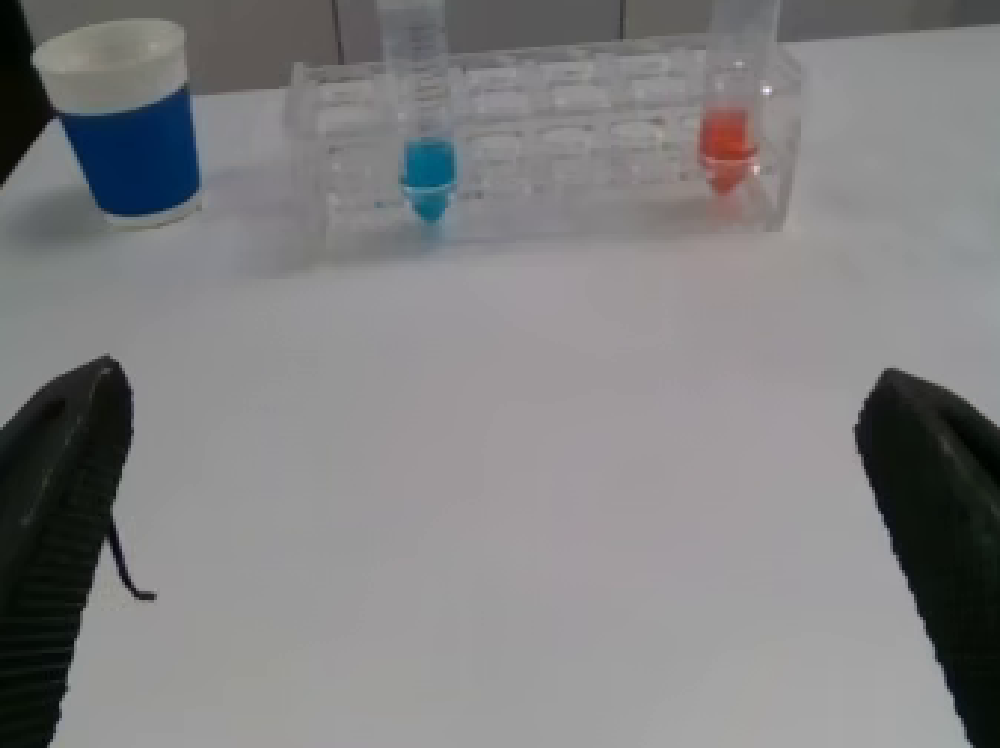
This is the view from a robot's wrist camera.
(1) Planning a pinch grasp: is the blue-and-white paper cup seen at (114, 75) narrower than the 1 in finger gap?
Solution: No.
